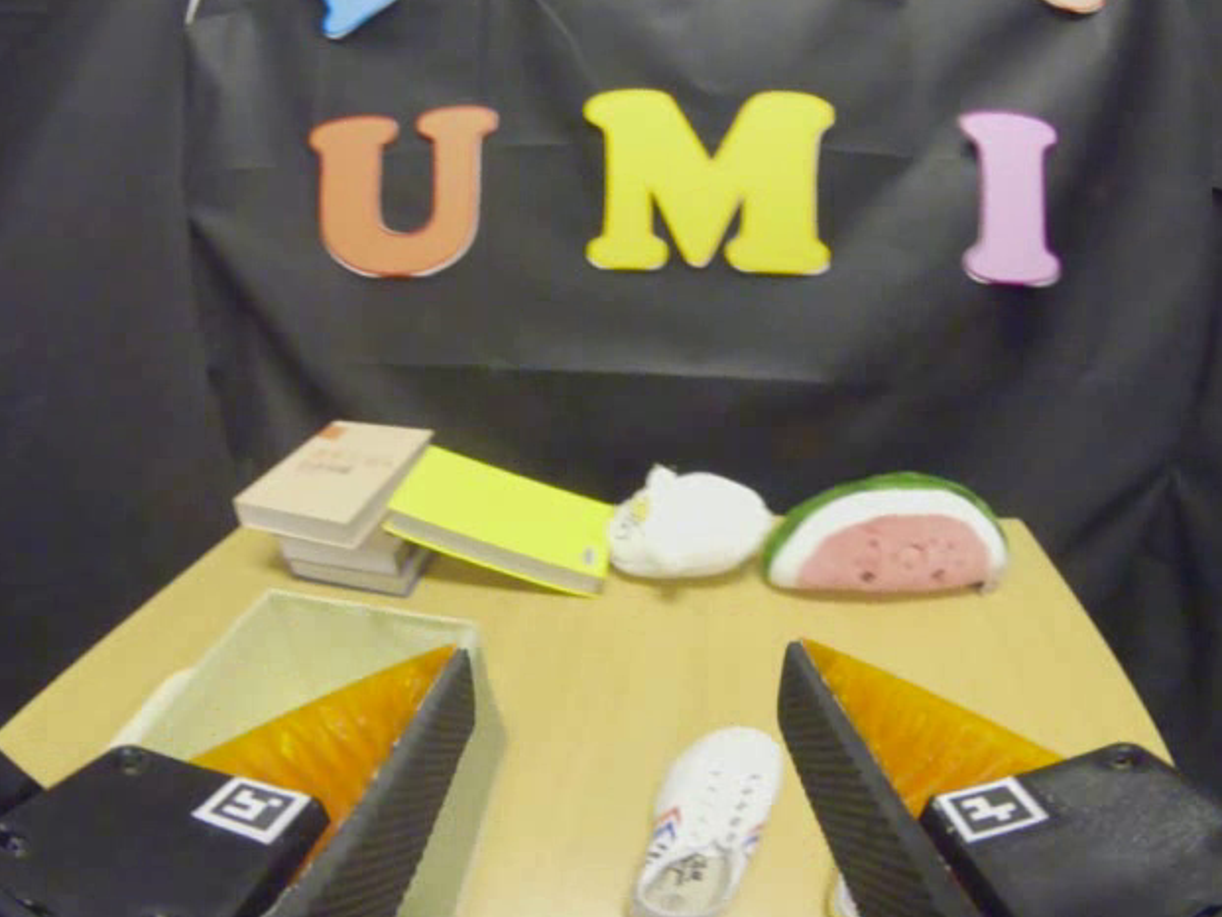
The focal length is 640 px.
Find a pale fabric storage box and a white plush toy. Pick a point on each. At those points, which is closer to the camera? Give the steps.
Pale fabric storage box: at (304, 642), depth ≈ 44.1 cm
White plush toy: at (687, 530), depth ≈ 67.7 cm
Depths: 44.1 < 67.7
Answer: pale fabric storage box
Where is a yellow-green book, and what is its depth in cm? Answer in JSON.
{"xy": [469, 510], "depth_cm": 69.6}
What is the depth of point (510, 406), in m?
0.97
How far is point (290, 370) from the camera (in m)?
1.05
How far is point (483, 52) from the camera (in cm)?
82.3
